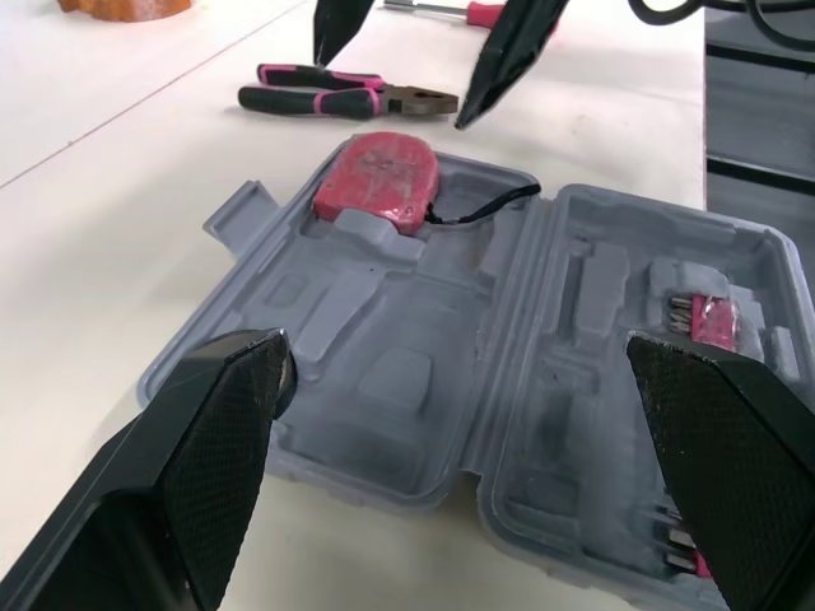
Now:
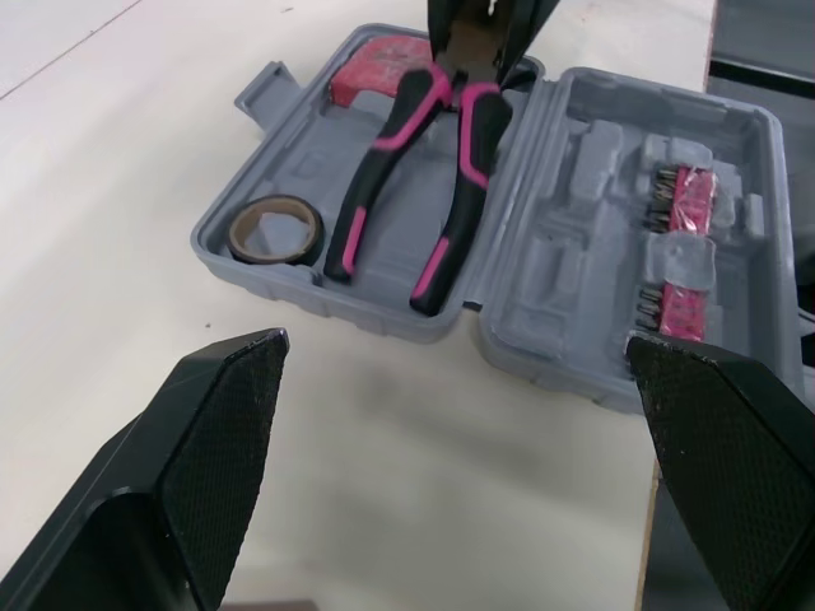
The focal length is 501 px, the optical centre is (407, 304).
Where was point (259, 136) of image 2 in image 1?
[231, 262]
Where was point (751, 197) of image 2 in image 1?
[778, 331]
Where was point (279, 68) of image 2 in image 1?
[256, 187]
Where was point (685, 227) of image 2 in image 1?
hidden
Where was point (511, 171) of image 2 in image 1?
[509, 301]
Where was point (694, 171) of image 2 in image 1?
[711, 300]
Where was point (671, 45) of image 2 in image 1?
[666, 158]
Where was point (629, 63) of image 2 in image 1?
[625, 176]
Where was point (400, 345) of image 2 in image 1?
[382, 523]
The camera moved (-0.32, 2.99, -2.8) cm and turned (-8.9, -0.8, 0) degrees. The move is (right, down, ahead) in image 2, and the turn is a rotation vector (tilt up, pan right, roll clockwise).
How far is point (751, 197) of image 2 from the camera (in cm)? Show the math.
Match in image 1: (778, 331)
Lens distortion: small
With the camera's turn undone = (778, 331) rotated by (8.9, 0.8, 0) degrees = (790, 253)
Shift in y = 253 - 197 = 56 px
Pixels from centre = 253 - 304 = -51 px
Depth = (focal length * move down - pixels from centre * move ahead) / shift = (501 * 2.99 - (-51) * (-2.8)) / 56 = (1497.99 - 142.8) / 56 = 1355.19 / 56 = 24.2 cm
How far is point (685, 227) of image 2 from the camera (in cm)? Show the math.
Match in image 1: hidden, so can't triangulate
Depth: about 22.5 cm
